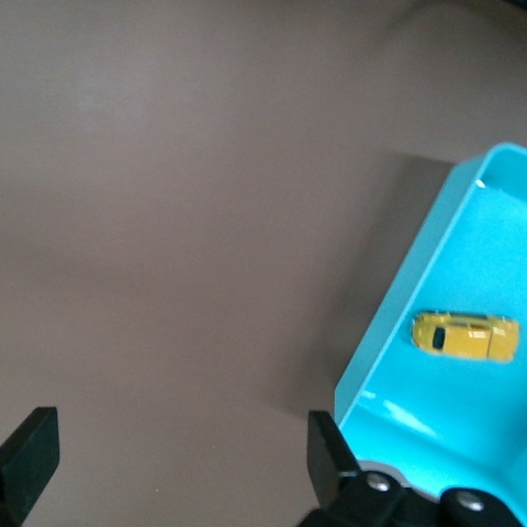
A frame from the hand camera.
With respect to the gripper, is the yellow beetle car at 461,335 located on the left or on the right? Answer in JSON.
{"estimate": "right"}

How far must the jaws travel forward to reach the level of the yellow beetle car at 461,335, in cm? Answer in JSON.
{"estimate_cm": 27.9}

